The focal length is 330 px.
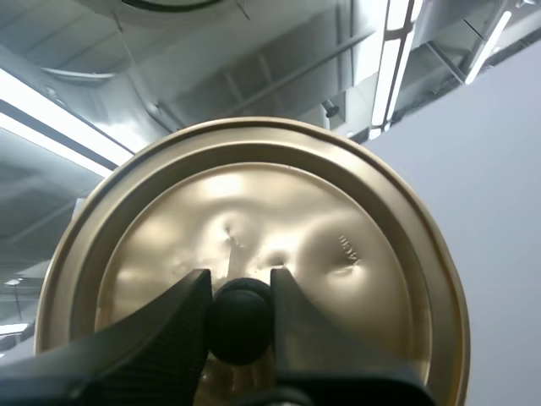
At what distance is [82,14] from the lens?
3.999 ft

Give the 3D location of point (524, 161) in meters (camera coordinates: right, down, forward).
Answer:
(0.287, -0.045, 0.375)

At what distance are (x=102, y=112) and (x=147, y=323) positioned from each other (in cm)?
185.6

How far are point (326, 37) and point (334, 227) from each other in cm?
189.0

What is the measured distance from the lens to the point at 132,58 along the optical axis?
1461 mm

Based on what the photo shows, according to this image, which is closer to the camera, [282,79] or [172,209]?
[172,209]

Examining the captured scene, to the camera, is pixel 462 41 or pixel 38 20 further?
pixel 462 41

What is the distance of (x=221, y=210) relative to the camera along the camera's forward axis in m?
0.14

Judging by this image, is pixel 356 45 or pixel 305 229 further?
pixel 356 45

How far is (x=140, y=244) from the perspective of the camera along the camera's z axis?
0.14 m

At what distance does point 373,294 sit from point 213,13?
158.2 centimetres

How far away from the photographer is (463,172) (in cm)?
38.2

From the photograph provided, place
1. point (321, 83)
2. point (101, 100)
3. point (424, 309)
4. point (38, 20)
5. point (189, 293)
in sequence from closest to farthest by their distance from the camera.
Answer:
point (189, 293)
point (424, 309)
point (38, 20)
point (101, 100)
point (321, 83)

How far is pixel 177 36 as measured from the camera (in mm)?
1456

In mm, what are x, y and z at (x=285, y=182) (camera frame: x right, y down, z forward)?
(4, -8, 146)

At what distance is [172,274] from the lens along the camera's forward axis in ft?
0.46

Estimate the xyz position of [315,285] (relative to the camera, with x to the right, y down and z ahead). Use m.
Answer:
(0.016, 0.035, 0.134)

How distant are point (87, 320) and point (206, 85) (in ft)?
5.88

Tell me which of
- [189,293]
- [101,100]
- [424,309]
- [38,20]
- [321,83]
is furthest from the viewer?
[321,83]

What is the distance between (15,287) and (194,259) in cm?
299.6

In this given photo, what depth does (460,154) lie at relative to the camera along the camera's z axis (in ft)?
1.27

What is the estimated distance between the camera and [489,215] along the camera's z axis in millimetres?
368

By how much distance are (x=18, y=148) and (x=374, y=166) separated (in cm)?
190.9
